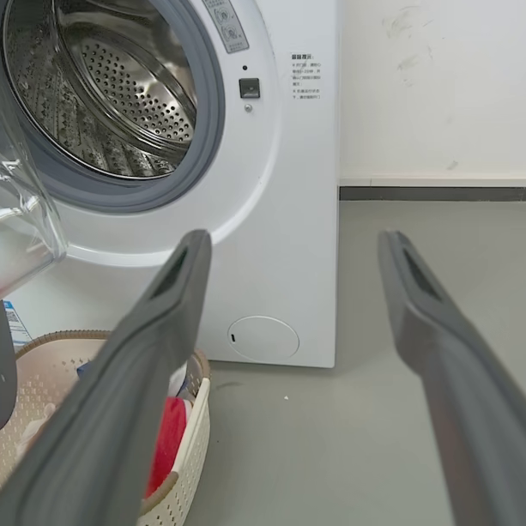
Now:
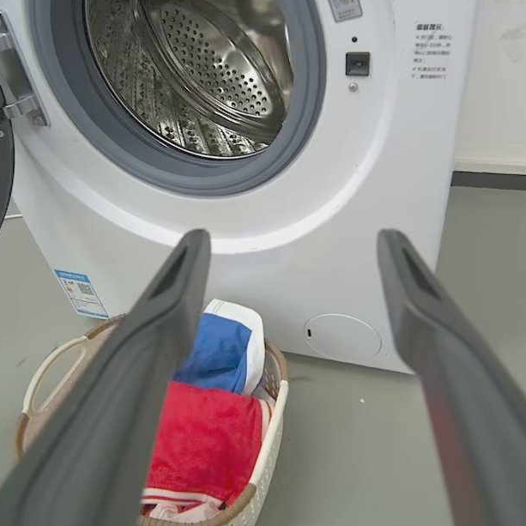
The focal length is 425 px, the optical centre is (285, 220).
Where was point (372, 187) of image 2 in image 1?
[273, 194]
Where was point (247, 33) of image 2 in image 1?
[166, 65]
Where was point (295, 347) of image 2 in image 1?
[220, 354]
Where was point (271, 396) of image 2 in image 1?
[193, 396]
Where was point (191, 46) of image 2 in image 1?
[113, 78]
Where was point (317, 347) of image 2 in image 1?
[241, 352]
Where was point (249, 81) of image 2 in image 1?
[171, 109]
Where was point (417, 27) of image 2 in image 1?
[292, 57]
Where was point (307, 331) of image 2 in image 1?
[231, 336]
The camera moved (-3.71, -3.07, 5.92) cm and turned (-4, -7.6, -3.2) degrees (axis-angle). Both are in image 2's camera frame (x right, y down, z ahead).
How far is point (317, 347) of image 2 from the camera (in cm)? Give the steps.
Match in image 1: (241, 352)
Lens distortion: small
Corrected for the turn = (241, 352) rotated by (4, 7.6, 3.2) degrees = (292, 318)
Parallax in y = 318 − 347 = -29 px
Pixels from centre = 318 − 220 = 98 px
Depth = (focal length × move down − pixels from centre × move ahead) ÷ parallax = (425 × (-3.07) − 98 × 5.92) ÷ (-29) = (-1304.75 − 580.16) ÷ (-29) = -1884.91 ÷ (-29) = 65.0 cm
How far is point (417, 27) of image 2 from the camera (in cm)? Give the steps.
Match in image 1: (292, 57)
Lens distortion: small
Corrected for the turn = (292, 57) rotated by (4, 7.6, 3.2) degrees = (360, 22)
Parallax in x = 360 − 417 = -57 px
Pixels from centre = 360 − 285 = 75 px
Depth = (focal length × move right − pixels from centre × move ahead) ÷ parallax = (425 × (-3.71) − 75 × 5.92) ÷ (-57) = (-1576.75 − 444) ÷ (-57) = -2020.75 ÷ (-57) = 35.5 cm
